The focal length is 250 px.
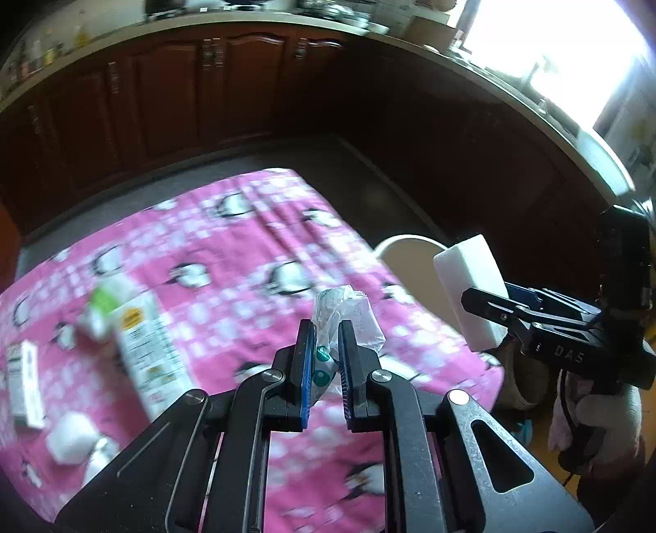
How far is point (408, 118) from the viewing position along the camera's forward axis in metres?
1.020

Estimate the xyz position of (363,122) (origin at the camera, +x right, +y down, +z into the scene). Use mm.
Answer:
(218, -828, 1257)

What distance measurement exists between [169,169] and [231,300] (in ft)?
3.731

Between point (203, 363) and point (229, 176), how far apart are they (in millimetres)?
1124

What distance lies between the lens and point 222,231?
11.67 inches

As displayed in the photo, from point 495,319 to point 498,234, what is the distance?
1006 mm

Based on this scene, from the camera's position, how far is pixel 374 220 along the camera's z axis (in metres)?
1.161

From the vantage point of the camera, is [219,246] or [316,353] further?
[219,246]

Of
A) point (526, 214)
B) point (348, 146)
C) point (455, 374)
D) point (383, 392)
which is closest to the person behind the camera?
point (383, 392)

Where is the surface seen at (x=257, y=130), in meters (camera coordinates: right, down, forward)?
(-0.357, -0.726, 1.163)

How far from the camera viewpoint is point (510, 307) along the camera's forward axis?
134 mm

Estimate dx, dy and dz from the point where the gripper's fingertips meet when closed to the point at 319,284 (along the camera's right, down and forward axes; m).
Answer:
(-0.006, -0.017, 0.151)

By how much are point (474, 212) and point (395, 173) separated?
0.483 m

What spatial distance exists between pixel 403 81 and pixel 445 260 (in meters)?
1.198

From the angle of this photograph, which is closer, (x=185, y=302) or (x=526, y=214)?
(x=185, y=302)

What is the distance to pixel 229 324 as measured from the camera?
237mm

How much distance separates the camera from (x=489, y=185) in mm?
850

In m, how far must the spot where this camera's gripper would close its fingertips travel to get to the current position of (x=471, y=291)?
0.108

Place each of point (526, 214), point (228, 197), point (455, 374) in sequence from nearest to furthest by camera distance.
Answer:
point (455, 374)
point (228, 197)
point (526, 214)

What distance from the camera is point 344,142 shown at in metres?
1.462

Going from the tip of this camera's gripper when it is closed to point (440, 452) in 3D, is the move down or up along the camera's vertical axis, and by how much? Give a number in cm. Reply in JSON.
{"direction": "down", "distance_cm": 2.0}

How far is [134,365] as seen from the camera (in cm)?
15.7

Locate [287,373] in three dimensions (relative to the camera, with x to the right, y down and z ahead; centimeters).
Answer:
(-1.3, 3.6, 8.2)

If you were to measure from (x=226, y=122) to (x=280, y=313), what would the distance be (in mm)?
1154

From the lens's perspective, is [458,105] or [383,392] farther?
[458,105]

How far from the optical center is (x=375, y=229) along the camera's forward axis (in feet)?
3.707

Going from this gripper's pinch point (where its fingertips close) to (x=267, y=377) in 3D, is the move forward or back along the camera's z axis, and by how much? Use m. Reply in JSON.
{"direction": "back", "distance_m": 0.055}
